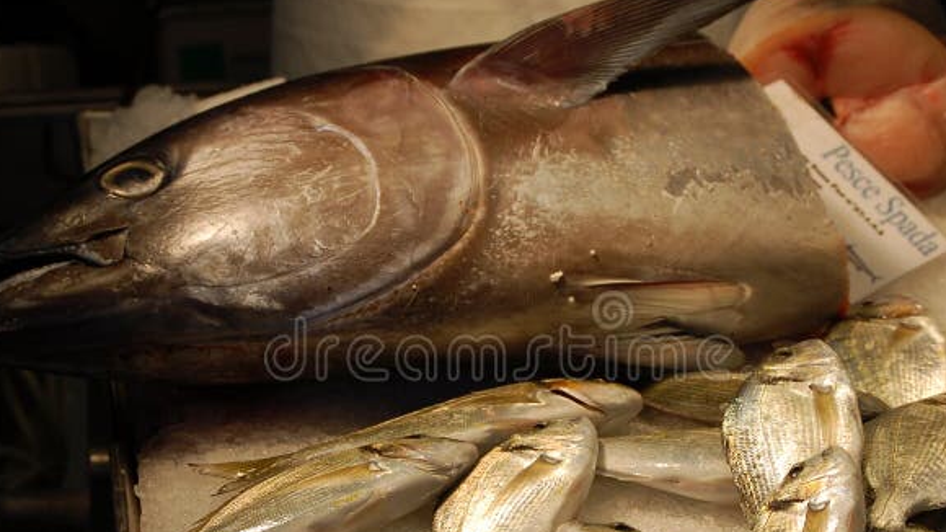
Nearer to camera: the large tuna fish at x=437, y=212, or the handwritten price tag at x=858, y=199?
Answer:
The large tuna fish
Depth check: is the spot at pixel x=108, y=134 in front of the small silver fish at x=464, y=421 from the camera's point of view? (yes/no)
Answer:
No
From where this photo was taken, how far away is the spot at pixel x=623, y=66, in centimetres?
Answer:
147.2cm
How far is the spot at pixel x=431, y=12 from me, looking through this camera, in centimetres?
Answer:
194.7cm
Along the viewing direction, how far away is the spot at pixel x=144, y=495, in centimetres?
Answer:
139.2cm
